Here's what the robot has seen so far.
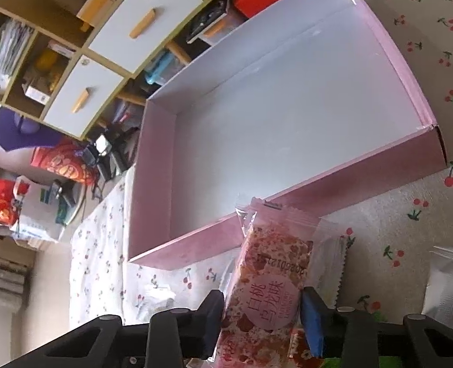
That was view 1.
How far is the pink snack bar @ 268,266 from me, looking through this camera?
12.9 cm

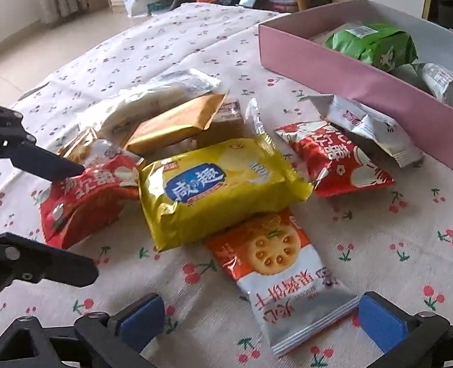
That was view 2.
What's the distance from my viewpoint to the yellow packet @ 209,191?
17.3 cm

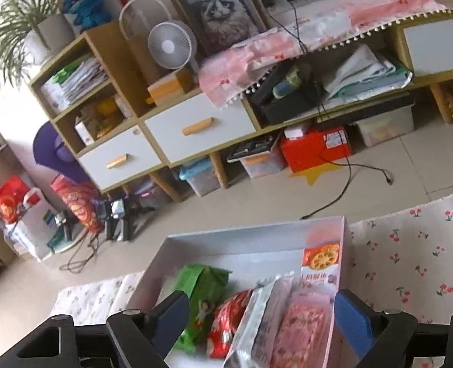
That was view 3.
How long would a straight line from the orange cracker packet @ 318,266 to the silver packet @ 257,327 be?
10.9 cm

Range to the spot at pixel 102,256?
137.7 cm

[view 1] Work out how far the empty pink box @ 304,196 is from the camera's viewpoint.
18.6 cm

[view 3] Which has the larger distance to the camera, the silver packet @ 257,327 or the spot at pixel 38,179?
the spot at pixel 38,179

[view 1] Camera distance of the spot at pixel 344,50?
25.6 cm

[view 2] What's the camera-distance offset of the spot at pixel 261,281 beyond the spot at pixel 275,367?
2.1 cm

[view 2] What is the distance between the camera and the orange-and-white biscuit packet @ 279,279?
15.0 cm

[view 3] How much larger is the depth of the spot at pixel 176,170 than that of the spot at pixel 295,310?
108.3 cm

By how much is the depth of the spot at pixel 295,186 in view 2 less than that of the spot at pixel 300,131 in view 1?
8.3 cm

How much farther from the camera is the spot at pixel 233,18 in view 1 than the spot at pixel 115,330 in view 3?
92.4 cm

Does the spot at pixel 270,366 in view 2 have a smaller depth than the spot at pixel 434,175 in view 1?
yes

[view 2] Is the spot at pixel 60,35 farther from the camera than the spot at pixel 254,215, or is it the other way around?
the spot at pixel 60,35

